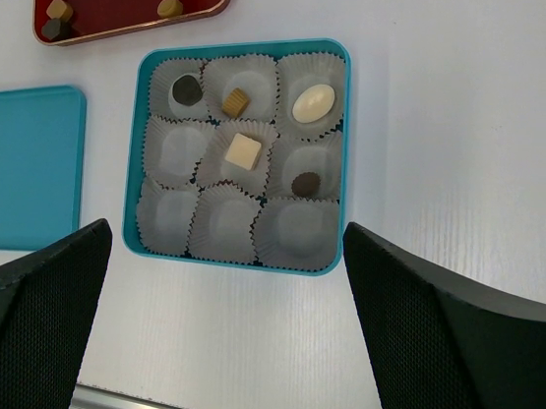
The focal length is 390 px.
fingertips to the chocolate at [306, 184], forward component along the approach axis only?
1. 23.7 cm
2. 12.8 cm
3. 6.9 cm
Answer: 2.
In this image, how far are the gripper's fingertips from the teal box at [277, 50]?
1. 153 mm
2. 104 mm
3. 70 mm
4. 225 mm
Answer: 4.
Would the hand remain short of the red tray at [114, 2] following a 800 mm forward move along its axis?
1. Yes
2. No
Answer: 2.
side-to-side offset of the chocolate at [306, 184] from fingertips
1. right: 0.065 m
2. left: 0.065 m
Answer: 1.
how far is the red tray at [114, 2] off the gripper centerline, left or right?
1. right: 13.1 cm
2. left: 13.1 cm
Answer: 2.
